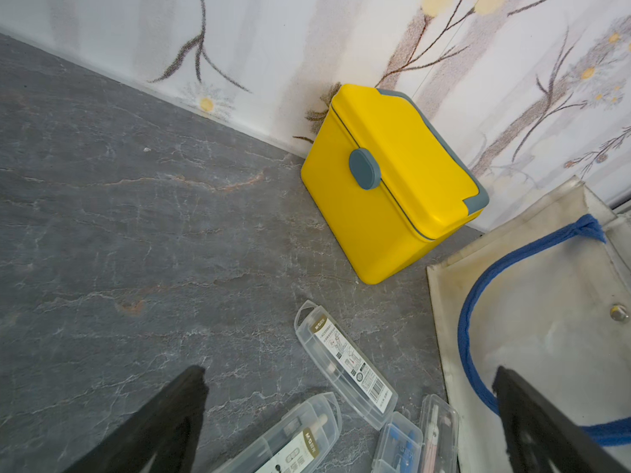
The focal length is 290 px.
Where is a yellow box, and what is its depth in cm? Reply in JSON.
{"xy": [395, 192], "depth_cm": 30.9}
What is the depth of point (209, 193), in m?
0.344
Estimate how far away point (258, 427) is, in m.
0.247
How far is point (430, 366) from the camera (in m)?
0.370
